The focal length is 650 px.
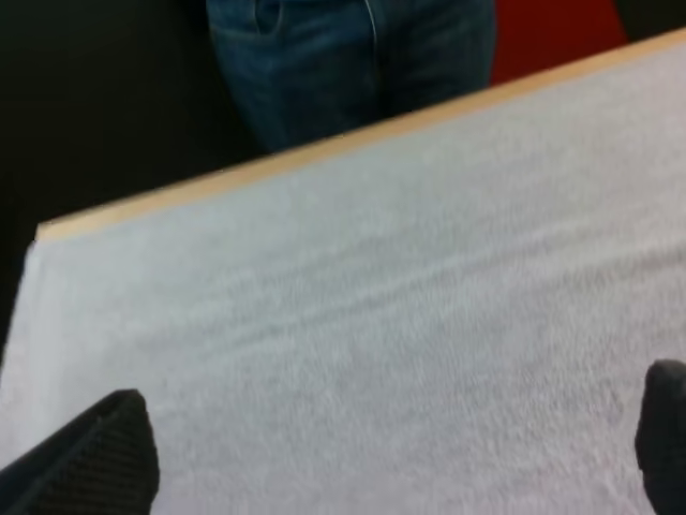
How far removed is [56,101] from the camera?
3.131ft

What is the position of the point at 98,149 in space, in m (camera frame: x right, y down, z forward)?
(-0.396, -0.183, 1.008)

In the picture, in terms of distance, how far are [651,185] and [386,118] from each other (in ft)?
1.185

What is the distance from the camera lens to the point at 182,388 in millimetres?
497

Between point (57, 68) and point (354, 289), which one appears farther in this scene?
point (57, 68)

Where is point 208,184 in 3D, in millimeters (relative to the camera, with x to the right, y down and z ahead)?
(-168, -96, 741)

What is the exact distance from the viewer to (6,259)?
41.97 inches

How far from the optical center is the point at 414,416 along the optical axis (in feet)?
1.411

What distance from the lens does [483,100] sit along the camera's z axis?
29.95 inches

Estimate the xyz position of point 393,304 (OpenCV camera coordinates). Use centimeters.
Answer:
(3.0, 2.8, 52.0)

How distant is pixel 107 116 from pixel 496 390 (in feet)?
2.573

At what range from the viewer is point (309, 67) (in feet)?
2.535

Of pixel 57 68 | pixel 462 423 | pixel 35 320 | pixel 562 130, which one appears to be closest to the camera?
pixel 462 423

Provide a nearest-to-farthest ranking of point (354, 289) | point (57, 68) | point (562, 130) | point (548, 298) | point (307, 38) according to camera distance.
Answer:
point (548, 298), point (354, 289), point (562, 130), point (307, 38), point (57, 68)

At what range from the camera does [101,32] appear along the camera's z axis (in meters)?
0.920

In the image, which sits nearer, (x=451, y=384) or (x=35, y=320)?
(x=451, y=384)

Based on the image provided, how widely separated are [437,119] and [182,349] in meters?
0.394

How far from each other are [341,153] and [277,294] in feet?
0.761

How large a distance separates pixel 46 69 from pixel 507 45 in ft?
2.241

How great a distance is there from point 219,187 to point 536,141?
344 millimetres

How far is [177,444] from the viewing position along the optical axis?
455mm

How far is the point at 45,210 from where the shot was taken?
40.90 inches
